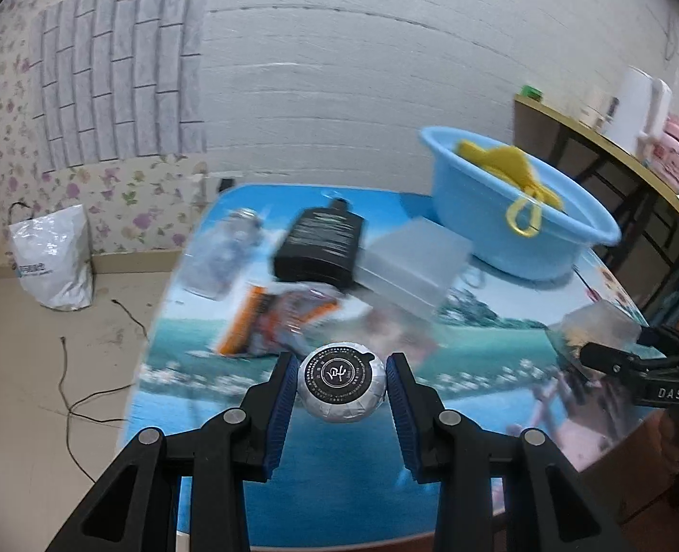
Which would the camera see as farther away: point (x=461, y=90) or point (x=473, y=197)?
Point (x=461, y=90).
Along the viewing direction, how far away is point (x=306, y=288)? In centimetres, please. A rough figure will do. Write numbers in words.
Eighteen centimetres.
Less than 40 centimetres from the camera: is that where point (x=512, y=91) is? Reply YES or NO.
NO.
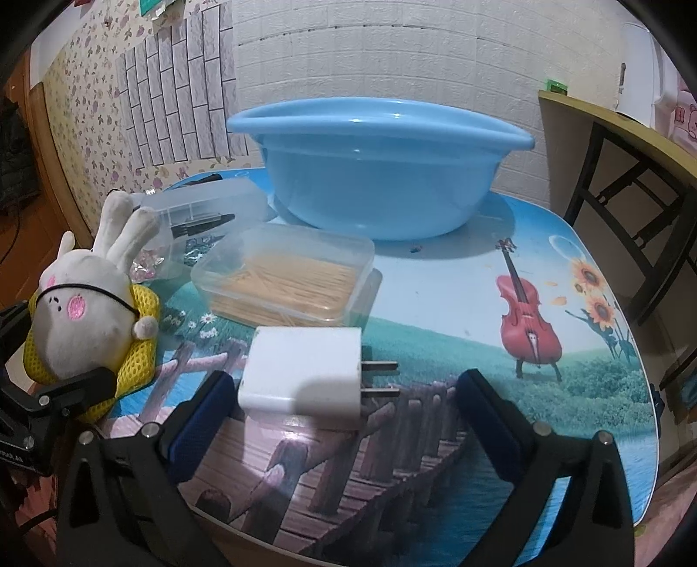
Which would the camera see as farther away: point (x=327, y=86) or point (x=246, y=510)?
Point (x=327, y=86).
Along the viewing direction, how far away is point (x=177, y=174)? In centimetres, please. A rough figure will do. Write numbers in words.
Eighty-six centimetres.
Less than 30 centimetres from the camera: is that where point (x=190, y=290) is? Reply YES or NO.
YES.
